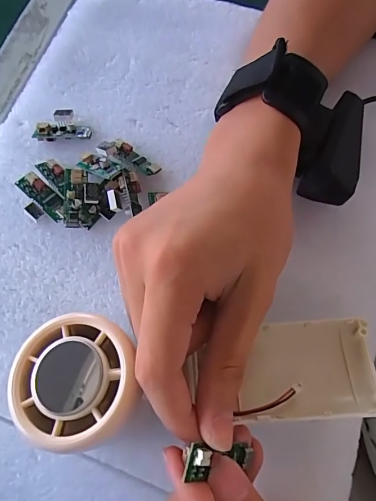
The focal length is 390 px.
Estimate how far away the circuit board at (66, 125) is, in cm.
27.2
